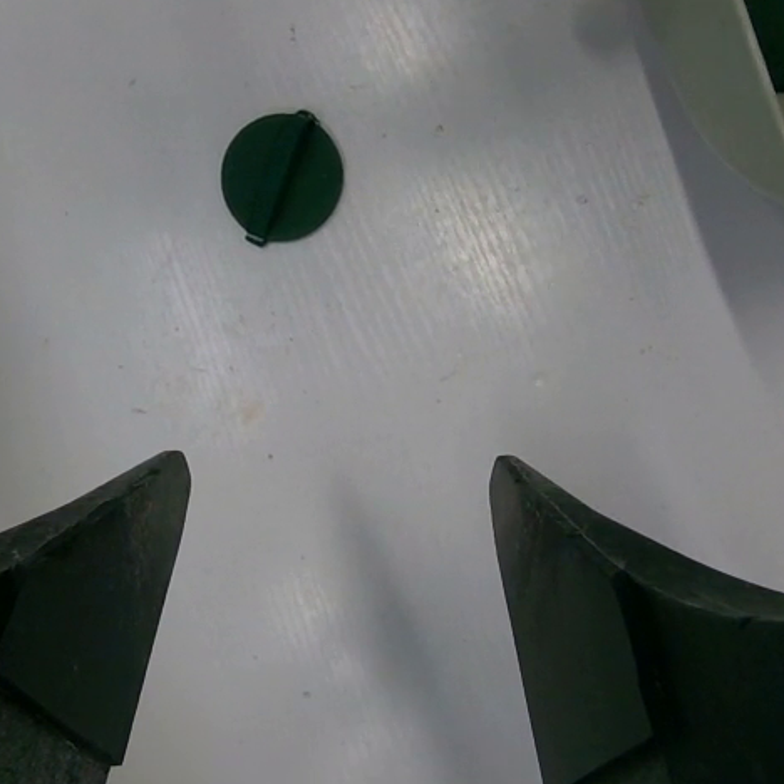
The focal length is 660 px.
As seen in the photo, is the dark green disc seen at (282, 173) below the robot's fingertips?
no

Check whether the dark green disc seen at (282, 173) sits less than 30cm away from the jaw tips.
yes

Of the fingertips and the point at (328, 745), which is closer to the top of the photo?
the fingertips

